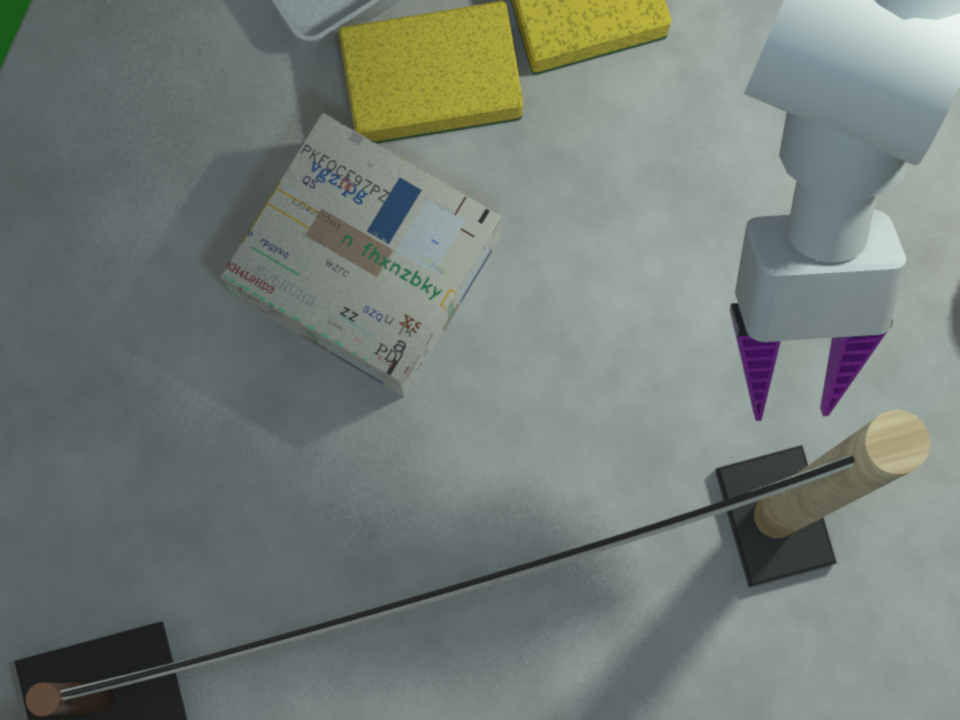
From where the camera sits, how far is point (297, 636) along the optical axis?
50.58 inches

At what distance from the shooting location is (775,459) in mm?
1434

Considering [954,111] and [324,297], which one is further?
[954,111]

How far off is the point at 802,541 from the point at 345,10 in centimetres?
47.3

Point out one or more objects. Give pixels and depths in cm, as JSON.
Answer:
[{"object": "sponge", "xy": [432, 73], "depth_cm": 145.0}]

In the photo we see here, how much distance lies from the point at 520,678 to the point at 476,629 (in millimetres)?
43

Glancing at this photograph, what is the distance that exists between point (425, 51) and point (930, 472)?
1.431ft

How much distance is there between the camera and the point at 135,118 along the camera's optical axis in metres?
1.486

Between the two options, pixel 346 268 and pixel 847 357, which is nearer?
pixel 847 357

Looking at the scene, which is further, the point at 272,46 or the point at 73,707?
the point at 272,46

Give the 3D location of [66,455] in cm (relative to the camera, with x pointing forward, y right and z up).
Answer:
(145.2, -27.5, -6.3)

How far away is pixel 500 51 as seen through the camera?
1.452 meters

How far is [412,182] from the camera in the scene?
55.36 inches

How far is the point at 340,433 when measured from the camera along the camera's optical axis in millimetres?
1453

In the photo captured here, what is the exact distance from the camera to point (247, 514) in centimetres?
144.5

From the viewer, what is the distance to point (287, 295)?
1395mm

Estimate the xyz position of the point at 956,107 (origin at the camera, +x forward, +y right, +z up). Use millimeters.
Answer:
(1485, 324, 172)

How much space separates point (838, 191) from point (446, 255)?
1.150 ft
